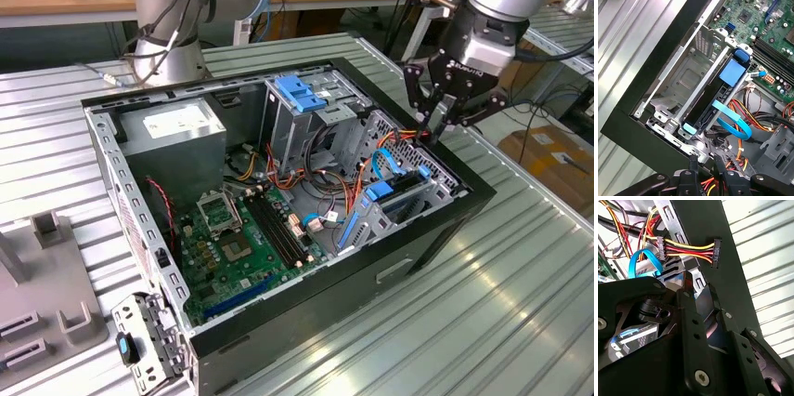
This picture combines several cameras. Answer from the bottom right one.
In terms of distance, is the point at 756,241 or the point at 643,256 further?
the point at 756,241

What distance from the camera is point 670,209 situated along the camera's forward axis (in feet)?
0.485

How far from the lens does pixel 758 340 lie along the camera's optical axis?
0.387ft

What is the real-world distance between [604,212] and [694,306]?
0.239 metres

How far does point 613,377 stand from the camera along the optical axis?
0.184ft

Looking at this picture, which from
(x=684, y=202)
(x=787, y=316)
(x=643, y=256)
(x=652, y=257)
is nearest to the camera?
(x=684, y=202)

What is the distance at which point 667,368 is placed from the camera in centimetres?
7.0

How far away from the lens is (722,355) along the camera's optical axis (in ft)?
0.298

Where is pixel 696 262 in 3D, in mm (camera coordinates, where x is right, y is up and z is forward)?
(0, 33, 172)

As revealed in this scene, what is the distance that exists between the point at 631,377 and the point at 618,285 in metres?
0.050

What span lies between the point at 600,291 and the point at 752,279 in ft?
1.115

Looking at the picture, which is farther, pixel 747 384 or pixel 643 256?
pixel 643 256

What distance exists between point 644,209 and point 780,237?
24.3cm

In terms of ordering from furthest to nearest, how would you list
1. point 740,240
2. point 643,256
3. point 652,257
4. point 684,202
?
point 740,240, point 643,256, point 652,257, point 684,202

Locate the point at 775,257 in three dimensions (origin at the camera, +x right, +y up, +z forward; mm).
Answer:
(150, 77, 362)

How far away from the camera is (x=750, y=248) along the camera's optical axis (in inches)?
13.72

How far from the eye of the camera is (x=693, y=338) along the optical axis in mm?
81

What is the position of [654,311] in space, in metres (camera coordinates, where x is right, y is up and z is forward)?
(-0.024, -0.008, 0.106)

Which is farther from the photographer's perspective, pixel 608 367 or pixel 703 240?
pixel 703 240

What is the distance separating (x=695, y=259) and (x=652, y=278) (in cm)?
6.6

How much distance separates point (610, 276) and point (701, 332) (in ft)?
0.946

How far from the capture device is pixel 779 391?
94 mm

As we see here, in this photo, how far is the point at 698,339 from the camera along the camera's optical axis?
83 mm
